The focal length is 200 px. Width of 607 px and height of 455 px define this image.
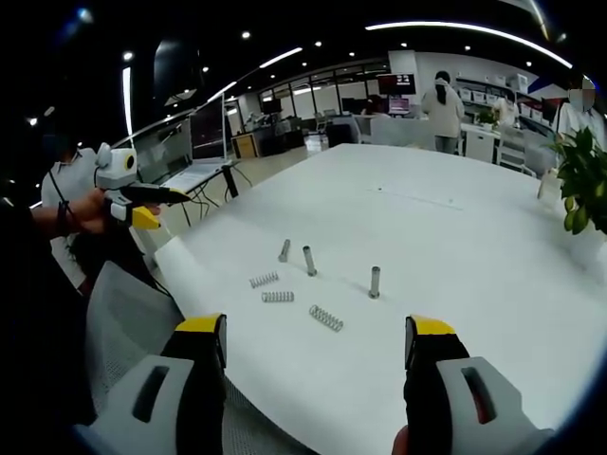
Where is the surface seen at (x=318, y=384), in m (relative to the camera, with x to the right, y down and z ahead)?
(0.008, 0.181, 0.188)

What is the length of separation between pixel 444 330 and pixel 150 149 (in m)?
6.726

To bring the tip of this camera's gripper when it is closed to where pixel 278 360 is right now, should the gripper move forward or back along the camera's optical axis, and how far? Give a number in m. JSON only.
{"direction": "forward", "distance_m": 0.096}

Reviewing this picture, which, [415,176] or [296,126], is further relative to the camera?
[296,126]

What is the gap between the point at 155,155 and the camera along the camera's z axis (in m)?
4.243

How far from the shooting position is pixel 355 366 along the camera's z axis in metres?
0.200

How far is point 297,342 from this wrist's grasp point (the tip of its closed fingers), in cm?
14.8

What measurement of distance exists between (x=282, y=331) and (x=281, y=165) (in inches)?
153.15

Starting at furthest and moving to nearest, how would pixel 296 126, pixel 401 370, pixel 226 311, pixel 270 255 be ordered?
pixel 296 126 > pixel 270 255 > pixel 226 311 > pixel 401 370

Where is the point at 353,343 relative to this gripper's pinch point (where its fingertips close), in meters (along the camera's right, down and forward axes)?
(0.050, 0.083, 0.102)

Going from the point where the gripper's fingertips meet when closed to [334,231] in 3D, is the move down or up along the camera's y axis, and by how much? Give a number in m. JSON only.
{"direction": "up", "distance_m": 0.061}

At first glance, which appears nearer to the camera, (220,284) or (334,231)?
(220,284)

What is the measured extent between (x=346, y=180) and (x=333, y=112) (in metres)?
5.574

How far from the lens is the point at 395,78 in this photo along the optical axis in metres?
2.331

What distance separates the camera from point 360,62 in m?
4.038

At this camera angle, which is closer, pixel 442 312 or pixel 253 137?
pixel 442 312

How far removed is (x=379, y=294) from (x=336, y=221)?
227 mm

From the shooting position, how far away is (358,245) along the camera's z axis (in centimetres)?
38.7

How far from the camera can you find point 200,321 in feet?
0.284

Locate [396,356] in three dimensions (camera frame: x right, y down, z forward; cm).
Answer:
(10.5, 15.5, 19.7)

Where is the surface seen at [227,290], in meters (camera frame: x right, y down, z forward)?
(-0.158, 0.110, 0.342)

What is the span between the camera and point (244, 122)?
522.0cm

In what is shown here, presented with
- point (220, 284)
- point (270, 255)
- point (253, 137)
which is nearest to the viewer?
point (220, 284)

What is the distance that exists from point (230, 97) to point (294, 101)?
201.0cm

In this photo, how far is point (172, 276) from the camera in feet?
1.306

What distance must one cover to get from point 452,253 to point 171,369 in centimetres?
41.4

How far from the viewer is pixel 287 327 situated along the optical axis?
0.866 ft
